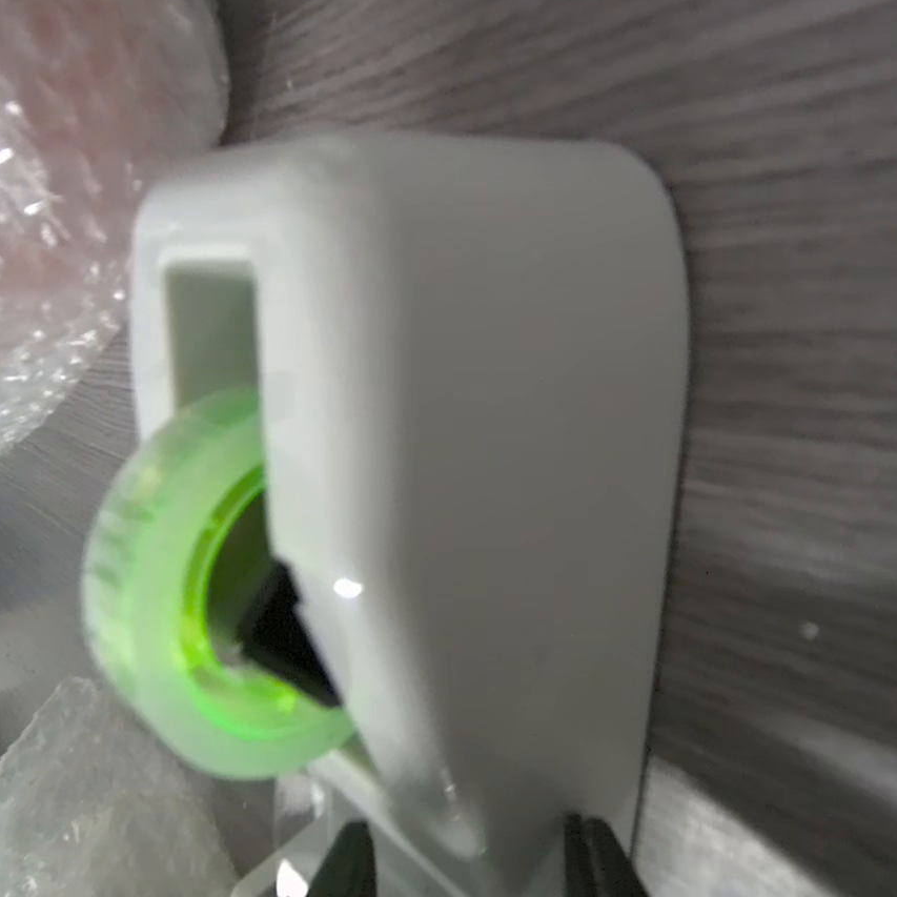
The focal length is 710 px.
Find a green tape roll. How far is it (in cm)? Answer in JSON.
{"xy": [180, 528], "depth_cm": 7.8}
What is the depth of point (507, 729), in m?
0.083
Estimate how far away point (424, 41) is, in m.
0.113
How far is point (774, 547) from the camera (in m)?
0.086
